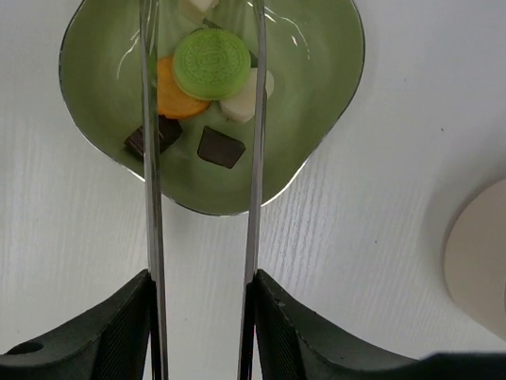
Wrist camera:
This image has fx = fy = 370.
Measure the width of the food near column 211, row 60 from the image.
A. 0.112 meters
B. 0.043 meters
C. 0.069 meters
B
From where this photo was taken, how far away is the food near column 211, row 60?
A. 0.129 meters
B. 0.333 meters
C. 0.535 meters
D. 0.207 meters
D
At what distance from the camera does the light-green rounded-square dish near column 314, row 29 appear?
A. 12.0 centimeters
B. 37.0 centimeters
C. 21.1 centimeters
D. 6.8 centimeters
C
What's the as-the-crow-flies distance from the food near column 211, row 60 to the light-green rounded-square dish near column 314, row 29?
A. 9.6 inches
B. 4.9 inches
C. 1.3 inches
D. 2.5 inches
D
